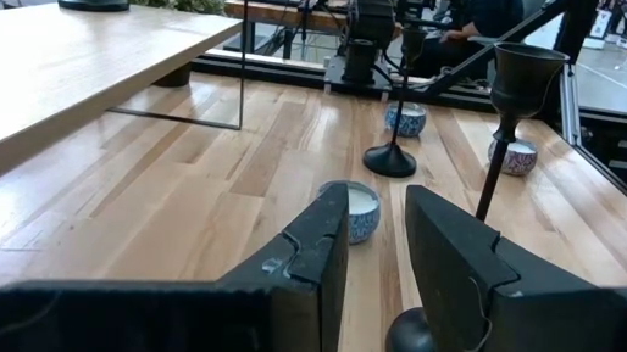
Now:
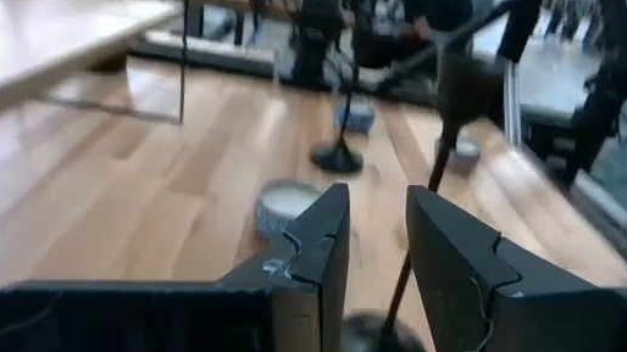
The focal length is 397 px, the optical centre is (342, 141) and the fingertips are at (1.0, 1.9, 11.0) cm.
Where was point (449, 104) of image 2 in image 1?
[506, 97]
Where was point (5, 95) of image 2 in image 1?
[88, 108]
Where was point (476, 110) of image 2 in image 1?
[535, 104]
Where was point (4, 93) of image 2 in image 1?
[87, 106]
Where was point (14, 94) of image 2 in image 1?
[95, 106]
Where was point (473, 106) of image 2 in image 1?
[533, 99]
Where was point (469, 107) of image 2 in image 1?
[528, 100]
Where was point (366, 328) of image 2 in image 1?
[424, 322]
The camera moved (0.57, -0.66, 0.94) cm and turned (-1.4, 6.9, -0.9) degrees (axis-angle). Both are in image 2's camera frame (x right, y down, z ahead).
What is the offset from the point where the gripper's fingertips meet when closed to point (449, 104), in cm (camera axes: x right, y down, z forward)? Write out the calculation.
Same point in image 1: (506, 97)
Lens distortion: small
Without the rotation = (506, 97) rotated by (1.4, -6.9, 0.9) degrees = (454, 91)
Disparity in y = 91 - 104 = -13 px
Pixels from centre = 91 - 141 = -50 px
Depth = (focal length * move down - pixels from centre * move ahead) / disparity = (397 * (-0.66) - (-50) * 0.94) / (-13) = (-262.02 - (-47)) / (-13) = -215.02 / (-13) = 16.5 cm
Right of the camera = (x - centre x) * depth / focal length = (449 - 342) * 16.5 / 397 = 4.4 cm
Down from the camera = (y - centre y) * depth / focal length = (104 - 141) * 16.5 / 397 = -1.5 cm
From the fingertips = (right, down, depth) - fingertips = (4.4, -1.5, 16.5) - (1.0, 1.9, 11.0) = (3.4, -3.4, 5.5) cm
Between the fingers? no
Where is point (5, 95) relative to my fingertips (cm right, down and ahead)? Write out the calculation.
Same point in image 1: (88, 108)
Lens distortion: small, but the parallax is too slight for a reliable depth
Estimated depth ≈ 19.9 cm
Right of the camera ≈ -17.2 cm
Down from the camera ≈ -2.3 cm
From the fingertips = (right, down, depth) - fingertips = (-17.2, -2.3, 19.9) - (1.0, 1.9, 11.0) = (-18.2, -4.2, 8.9) cm
Between the fingers? no
